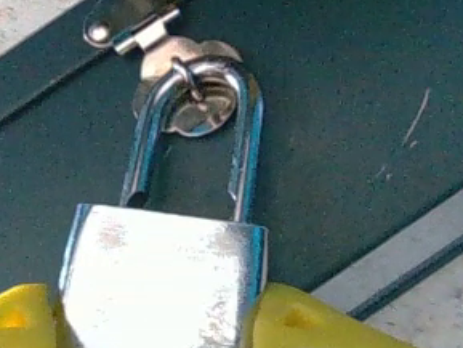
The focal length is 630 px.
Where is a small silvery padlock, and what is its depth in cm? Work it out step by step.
Pixel: (159, 287)
Edges: (78, 212), (266, 244)
Apparent size = √((266 − 78)² + (244 − 212)²) = 191 px
True size ≈ 2.8 cm
Depth = focal length × true size / apparent size = 630 × 2.8 / 191 = 9.2 cm
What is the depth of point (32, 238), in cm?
11.5
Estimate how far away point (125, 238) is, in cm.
9.2
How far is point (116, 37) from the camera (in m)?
0.126
